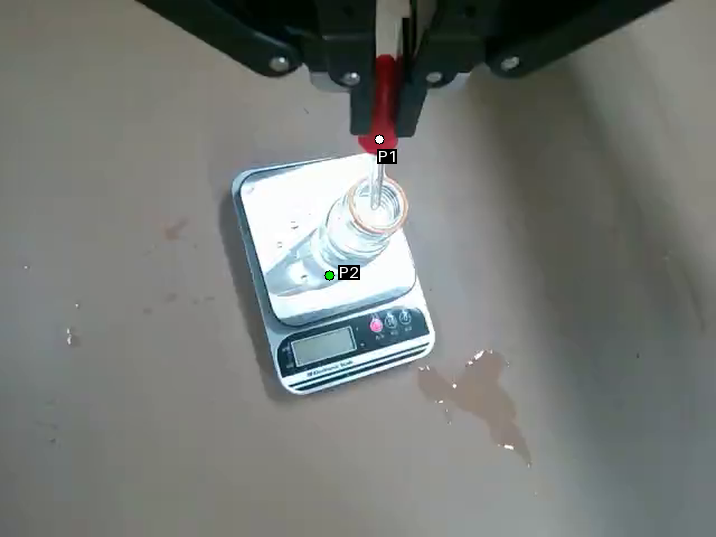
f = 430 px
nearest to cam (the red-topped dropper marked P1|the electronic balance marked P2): The red-topped dropper.
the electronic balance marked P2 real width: 14.2 centimeters.
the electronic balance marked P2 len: 20.0 centimeters.
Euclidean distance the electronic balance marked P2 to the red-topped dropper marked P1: 23.4 centimeters.
